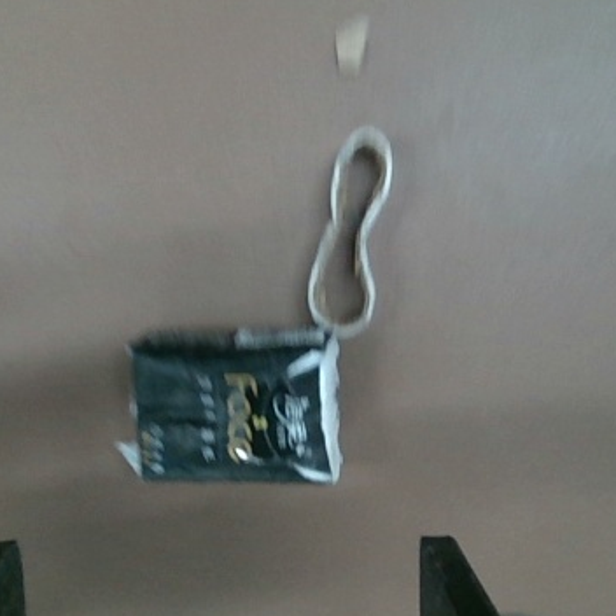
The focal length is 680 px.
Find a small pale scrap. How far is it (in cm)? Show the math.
Pixel: (354, 30)
Edge pixels: (352, 18), (352, 76)
Size in the image = 76 − 18 = 58 px
Actual size ≈ 2.1 cm
Distance = focal length × actual size ÷ size in the image = 680 × 2.1 ÷ 58 = 24.6 cm
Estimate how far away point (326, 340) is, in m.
0.234
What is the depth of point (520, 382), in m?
0.254
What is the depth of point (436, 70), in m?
0.249
